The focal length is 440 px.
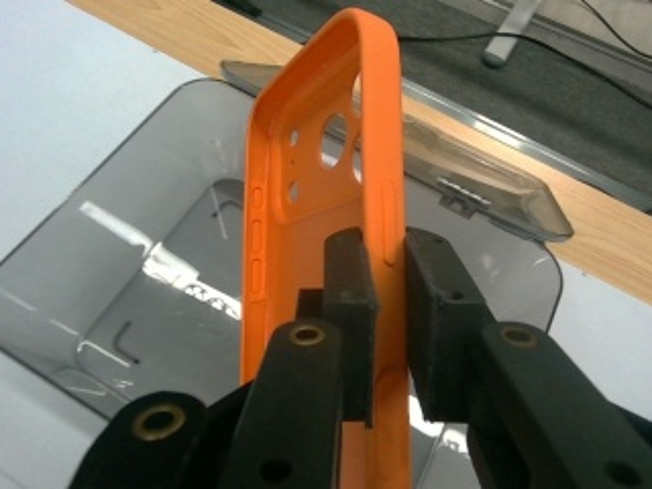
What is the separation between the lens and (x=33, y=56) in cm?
37.8

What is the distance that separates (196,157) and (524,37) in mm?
1399

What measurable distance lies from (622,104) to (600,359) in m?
1.296

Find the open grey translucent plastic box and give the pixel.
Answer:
(64, 296)

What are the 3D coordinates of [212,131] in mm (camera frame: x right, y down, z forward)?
(-77, -78, 306)

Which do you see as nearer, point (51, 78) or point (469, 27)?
point (51, 78)

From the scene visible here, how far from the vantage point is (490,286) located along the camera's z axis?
30.9cm

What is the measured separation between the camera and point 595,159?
3.882 feet

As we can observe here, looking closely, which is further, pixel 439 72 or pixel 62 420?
pixel 439 72

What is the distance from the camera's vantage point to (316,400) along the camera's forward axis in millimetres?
56

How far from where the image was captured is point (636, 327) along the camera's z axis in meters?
0.308

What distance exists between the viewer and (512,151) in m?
0.394

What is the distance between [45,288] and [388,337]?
20.5 cm

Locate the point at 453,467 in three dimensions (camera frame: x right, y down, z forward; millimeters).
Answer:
(77, 136, 265)

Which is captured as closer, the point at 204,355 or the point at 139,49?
the point at 204,355

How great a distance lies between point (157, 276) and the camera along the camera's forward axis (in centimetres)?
30.2

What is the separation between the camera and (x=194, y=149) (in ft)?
0.983

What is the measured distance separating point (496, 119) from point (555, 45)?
1.300 ft
